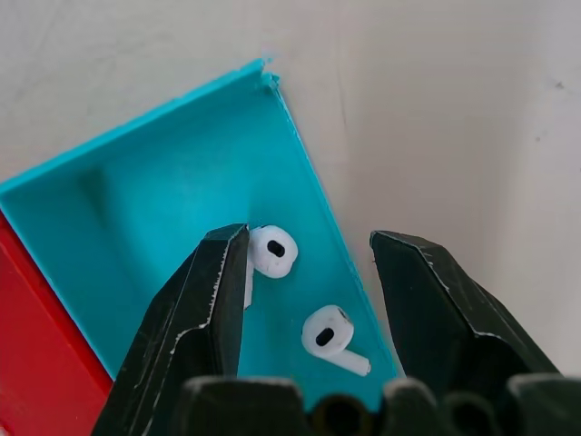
In this picture, how far from the camera is the blue tray near (164, 201) (cm)?
roughly 11.3 centimeters
In this picture, how far from the camera is point (507, 135) (cm)?
roughly 11.4 centimeters
In this picture, how far from the camera is point (484, 239) (cm)?
roughly 12.0 centimeters
In this picture, how far from the camera is point (173, 89) (cm)?
roughly 10.5 centimeters
In this picture, how far from the camera is point (482, 193) (cm)?
roughly 11.7 centimeters
